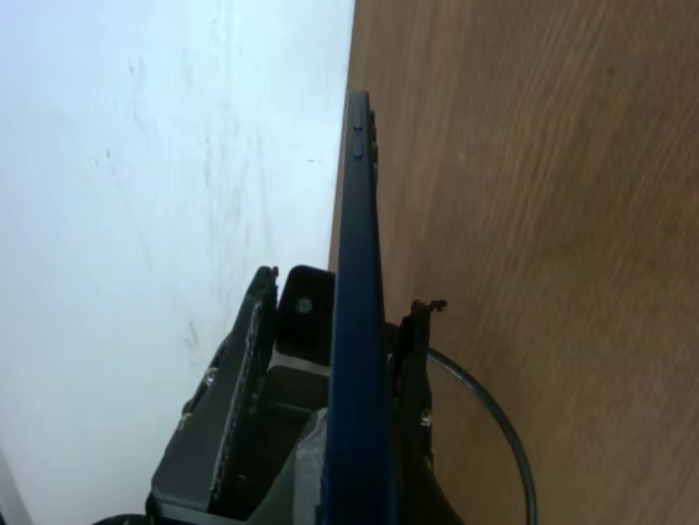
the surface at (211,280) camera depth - 0.522 meters
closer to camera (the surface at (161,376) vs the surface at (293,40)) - The surface at (293,40)
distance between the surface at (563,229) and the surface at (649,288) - 0.066 meters
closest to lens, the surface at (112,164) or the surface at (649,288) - The surface at (649,288)
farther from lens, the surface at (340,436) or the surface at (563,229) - The surface at (563,229)
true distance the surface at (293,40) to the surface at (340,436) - 0.441 meters
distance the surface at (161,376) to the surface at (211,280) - 0.129 meters
